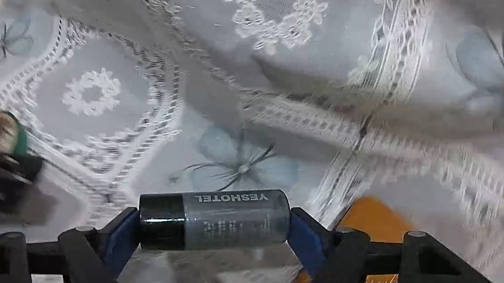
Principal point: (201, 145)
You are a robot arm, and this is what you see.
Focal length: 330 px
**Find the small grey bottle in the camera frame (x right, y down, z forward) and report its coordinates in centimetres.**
0.0, 3.4, 12.4

